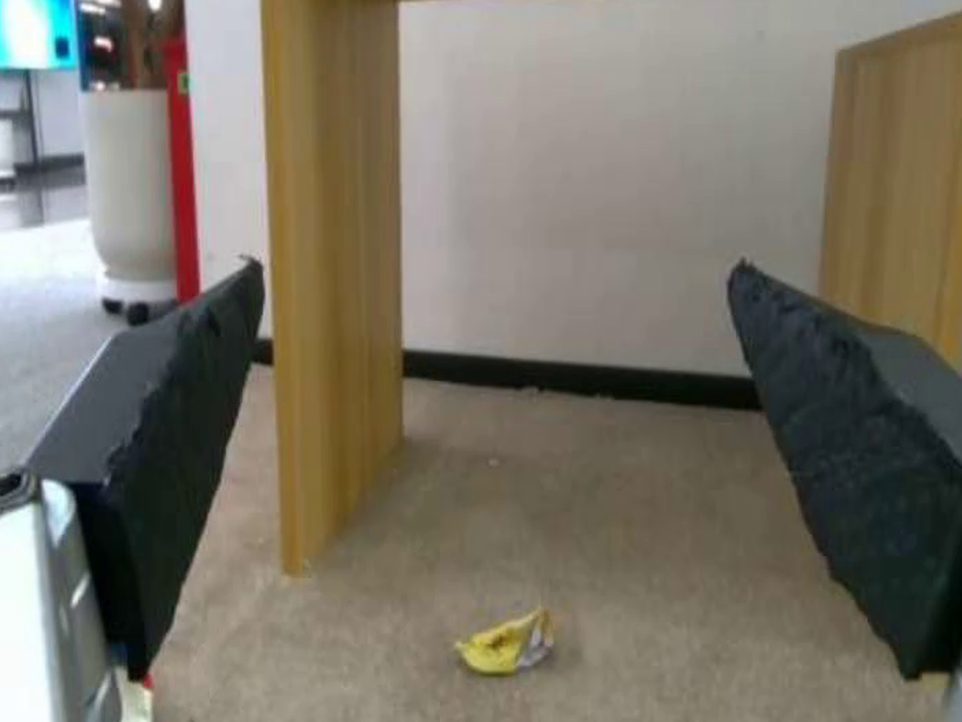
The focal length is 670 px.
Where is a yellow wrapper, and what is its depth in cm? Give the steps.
Location: (504, 641)
Edges: (464, 666), (551, 631)
Size in pixels = sqrt((551 - 464)^2 + (666 - 631)^2) = 94 px
True size ≈ 10.2 cm
Depth = focal length * true size / size in pixels = 670 * 10.2 / 94 = 72.7 cm
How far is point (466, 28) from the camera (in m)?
1.403
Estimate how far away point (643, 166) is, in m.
1.352
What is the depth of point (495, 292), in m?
1.463
